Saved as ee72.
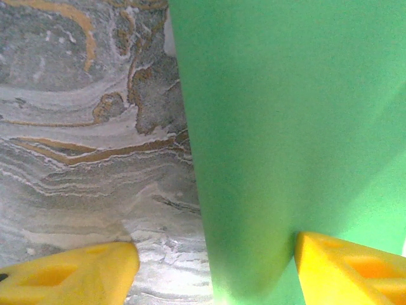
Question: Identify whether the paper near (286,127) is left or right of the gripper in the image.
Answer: Right

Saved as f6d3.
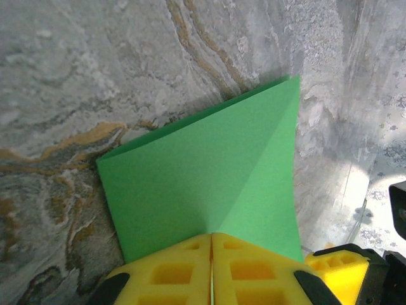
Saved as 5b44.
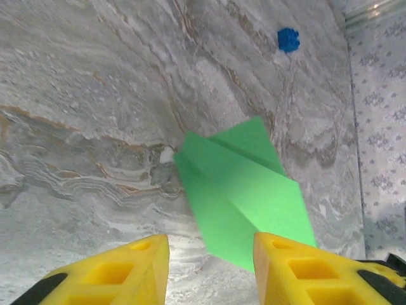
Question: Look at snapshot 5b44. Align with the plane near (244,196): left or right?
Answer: Right

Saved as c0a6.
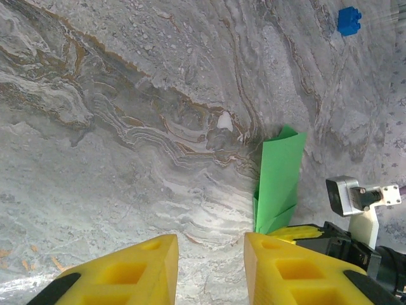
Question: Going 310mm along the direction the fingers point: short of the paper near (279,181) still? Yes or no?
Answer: No

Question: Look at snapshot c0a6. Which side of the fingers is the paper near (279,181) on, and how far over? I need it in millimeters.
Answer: 85mm right

